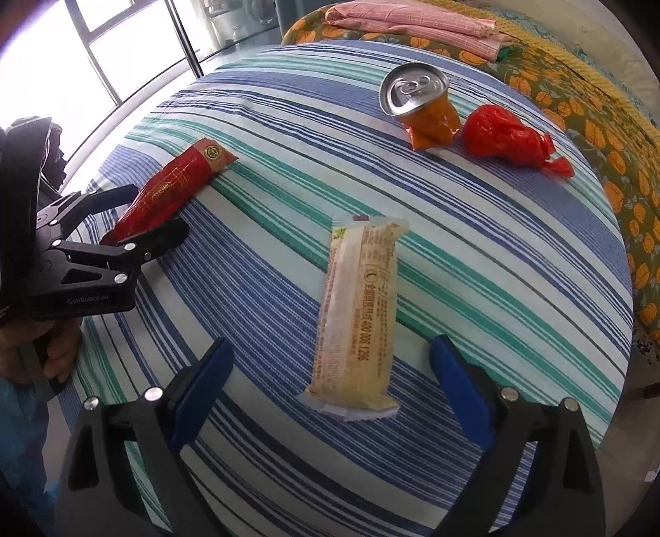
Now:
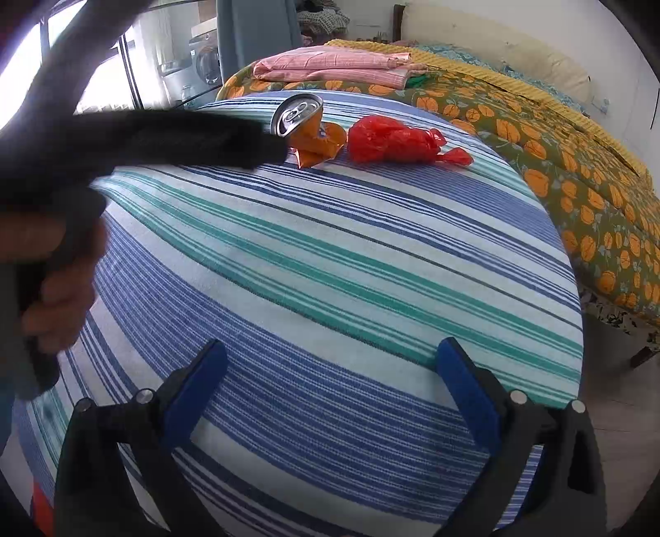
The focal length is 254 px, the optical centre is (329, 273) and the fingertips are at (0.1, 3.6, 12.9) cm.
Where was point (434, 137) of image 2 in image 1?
[547, 143]
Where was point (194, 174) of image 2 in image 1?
[278, 132]
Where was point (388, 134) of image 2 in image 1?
[508, 132]
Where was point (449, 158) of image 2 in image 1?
[555, 167]
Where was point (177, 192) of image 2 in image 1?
[259, 155]
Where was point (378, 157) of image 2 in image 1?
[494, 154]
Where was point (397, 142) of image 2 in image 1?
[515, 143]
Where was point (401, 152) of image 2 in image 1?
[517, 154]
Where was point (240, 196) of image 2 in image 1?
[345, 174]
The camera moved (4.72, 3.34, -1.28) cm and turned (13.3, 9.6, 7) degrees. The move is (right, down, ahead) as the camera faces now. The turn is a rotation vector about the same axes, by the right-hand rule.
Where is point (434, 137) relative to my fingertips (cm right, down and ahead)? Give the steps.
In image 1: (547, 143)
Lens distortion: too large to triangulate
Depth ≈ 19.5 cm
Right of the camera ≈ 9.6 cm
Down from the camera ≈ -12.5 cm
From the fingertips = (right, down, depth) − fingertips = (9.6, -12.5, 19.5) − (0.1, 3.6, 12.9) = (9.5, -16.1, 6.6) cm
Between the fingers? no
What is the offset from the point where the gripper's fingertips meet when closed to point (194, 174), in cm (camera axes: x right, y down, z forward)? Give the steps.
In image 1: (278, 132)
Lens distortion: too large to triangulate
Depth ≈ 21.5 cm
Right of the camera ≈ -13.6 cm
Down from the camera ≈ -10.0 cm
From the fingertips = (right, down, depth) − fingertips = (-13.6, -10.0, 21.5) − (0.1, 3.6, 12.9) = (-13.7, -13.6, 8.6) cm
Between the fingers? no
